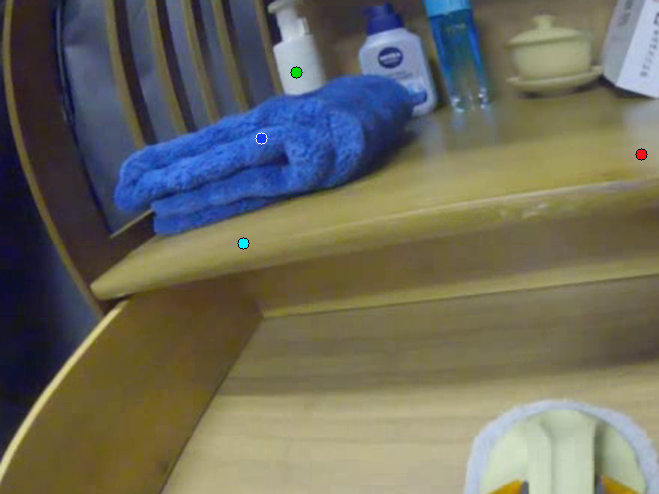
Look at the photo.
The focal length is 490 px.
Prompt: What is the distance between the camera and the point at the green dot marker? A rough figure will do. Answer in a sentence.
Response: In this image, the depth of the point at the green dot marker is roughly 46 cm.

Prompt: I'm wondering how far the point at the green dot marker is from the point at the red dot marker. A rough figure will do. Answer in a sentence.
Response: Going straight from the point at the red dot marker to the point at the green dot marker covers 36 cm.

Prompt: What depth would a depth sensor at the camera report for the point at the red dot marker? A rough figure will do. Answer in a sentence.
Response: The scene depth at the point at the red dot marker is 17 cm.

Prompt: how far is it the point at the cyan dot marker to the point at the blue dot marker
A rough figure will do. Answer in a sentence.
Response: The segment joining the point at the cyan dot marker and the point at the blue dot marker has a length of 7 cm.

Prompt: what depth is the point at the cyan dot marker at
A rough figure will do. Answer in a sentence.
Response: The scene depth at the point at the cyan dot marker is 24 cm.

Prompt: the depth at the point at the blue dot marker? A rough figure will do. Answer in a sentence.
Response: In camera coordinates, the point at the blue dot marker has a depth of 26 cm.

